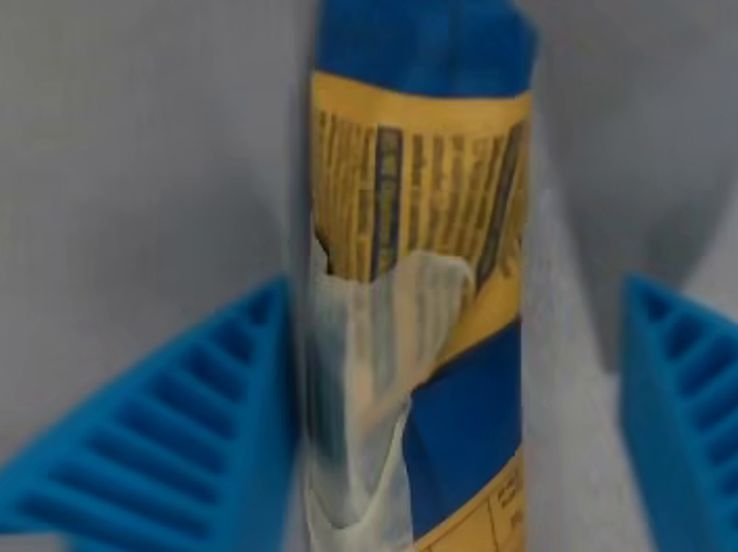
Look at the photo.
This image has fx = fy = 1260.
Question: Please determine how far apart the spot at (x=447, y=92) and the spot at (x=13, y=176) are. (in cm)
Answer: 7.9 cm

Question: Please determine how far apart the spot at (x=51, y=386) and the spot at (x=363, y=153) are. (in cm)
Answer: 8.1 cm

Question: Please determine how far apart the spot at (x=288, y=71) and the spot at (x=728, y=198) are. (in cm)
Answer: 7.1 cm

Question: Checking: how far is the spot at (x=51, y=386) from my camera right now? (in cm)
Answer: 21.4 cm

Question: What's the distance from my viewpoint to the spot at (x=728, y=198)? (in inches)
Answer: 7.7 in

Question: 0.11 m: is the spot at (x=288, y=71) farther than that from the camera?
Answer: yep

